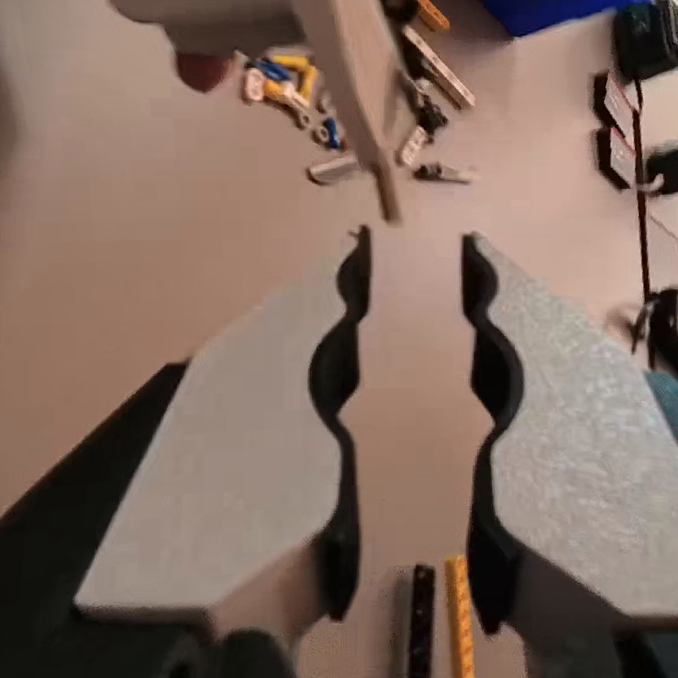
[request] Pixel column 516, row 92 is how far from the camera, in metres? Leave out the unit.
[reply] 0.475
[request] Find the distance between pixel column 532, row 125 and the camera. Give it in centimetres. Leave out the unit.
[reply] 48.6
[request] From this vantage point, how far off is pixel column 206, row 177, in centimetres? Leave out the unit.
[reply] 28.2
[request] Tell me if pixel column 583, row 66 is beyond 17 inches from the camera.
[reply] yes
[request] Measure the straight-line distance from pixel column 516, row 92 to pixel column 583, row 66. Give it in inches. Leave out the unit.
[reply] 5.8
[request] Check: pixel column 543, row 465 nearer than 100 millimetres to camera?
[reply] yes
